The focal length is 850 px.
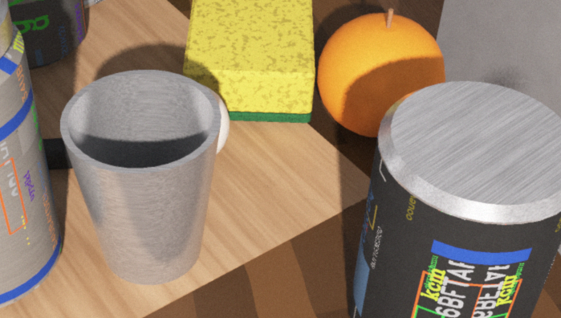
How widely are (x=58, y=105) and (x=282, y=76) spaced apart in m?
0.13

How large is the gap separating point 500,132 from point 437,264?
0.172 ft

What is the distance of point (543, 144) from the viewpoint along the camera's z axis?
30.2cm

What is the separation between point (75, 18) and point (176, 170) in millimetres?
204

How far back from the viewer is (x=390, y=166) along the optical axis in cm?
29.5

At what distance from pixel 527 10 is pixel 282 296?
2.083ft

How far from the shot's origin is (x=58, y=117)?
46.7 cm

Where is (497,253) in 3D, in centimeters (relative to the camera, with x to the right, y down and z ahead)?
(7.3, 3.2, 28.9)

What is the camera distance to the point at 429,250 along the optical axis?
296 millimetres

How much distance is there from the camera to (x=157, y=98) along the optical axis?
376mm

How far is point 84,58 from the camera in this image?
0.51 meters

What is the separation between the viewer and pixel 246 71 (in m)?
0.45

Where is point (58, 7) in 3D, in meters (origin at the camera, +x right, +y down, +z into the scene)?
(-0.126, -0.086, 0.476)

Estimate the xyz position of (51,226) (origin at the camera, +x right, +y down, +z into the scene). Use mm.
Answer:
(-101, 30, 371)

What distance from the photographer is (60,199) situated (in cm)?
42.1

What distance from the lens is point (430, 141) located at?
300 mm
